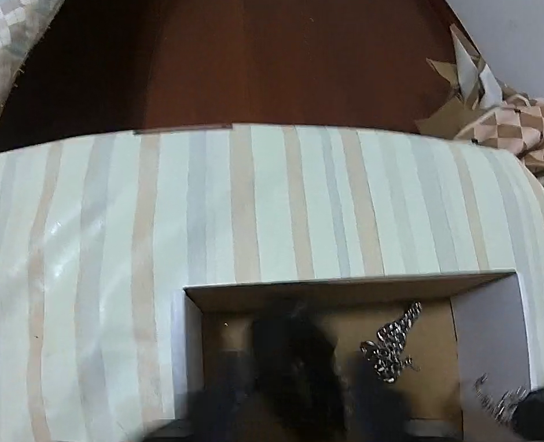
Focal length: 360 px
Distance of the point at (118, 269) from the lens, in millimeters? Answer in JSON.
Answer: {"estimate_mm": 200}
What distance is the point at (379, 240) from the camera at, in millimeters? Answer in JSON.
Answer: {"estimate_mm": 227}
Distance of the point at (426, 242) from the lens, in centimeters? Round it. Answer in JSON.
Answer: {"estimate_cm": 23}
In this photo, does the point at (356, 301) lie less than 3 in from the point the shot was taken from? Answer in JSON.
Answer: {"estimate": false}
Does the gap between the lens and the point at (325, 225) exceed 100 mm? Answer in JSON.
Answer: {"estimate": true}
